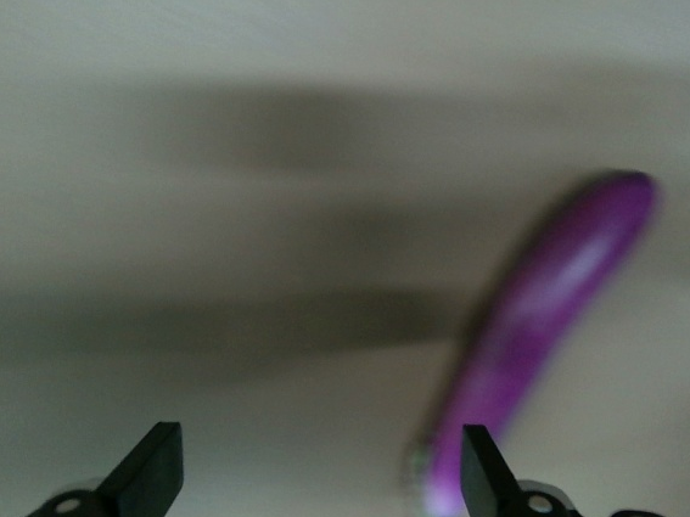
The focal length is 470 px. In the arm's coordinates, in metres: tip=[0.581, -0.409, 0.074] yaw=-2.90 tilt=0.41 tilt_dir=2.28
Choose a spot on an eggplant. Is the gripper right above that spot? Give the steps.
Eggplant: at (544, 325)
Spot straight below the gripper: (300, 314)
Gap right in the picture ≈ 0.118 m
Gap up in the picture ≈ -0.006 m
Picture right, in the arm's axes = (cos(yaw), sin(yaw)) = (cos(-2.90), sin(-2.90)) = (-0.971, -0.239)
Picture up, in the arm's axes = (-sin(yaw), cos(yaw)) = (0.239, -0.971)
Move = gap right × picture right + gap up × picture up = 0.118 × (-0.971, -0.239) + (-0.006) × (0.239, -0.971) = (-0.116, -0.022) m
Target = tip + move = (0.581, -0.409) + (-0.116, -0.022) = (0.465, -0.431) m
Distance to move = √((-0.116)² + (-0.022)²) = 0.118 m
Lined up (within 0.02 m)? 0.118 ≥ 0.02, so no
